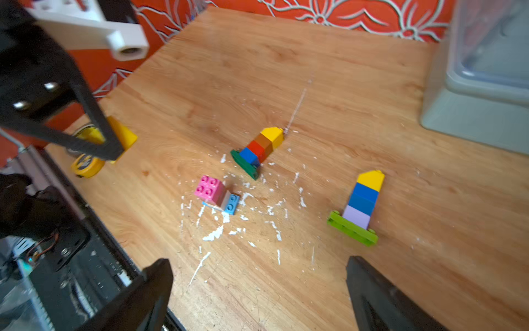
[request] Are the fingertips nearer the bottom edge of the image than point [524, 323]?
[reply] No.
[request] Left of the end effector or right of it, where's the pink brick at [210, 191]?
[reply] Left.
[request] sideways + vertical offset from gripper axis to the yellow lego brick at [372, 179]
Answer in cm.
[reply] 16.9 cm right; 6.1 cm down.
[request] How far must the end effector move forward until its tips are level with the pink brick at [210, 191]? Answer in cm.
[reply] 16.2 cm.
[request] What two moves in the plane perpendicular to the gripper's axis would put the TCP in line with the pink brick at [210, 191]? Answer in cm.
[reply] 7.3 cm left; 7.0 cm down.
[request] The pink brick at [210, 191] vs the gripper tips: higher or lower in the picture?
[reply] Higher.
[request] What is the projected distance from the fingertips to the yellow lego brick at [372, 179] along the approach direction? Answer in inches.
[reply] 7.0 in.
